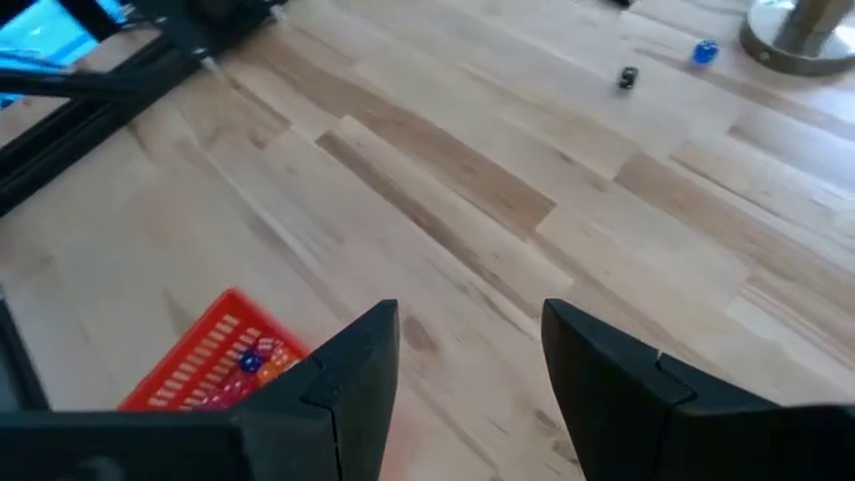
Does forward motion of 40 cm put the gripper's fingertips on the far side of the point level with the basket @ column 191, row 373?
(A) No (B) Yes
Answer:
B
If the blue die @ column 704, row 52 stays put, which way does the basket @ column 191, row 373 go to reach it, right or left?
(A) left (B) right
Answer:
B
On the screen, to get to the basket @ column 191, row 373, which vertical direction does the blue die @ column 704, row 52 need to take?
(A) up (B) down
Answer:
B
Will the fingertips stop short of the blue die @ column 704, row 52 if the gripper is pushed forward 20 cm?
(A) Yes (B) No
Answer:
A
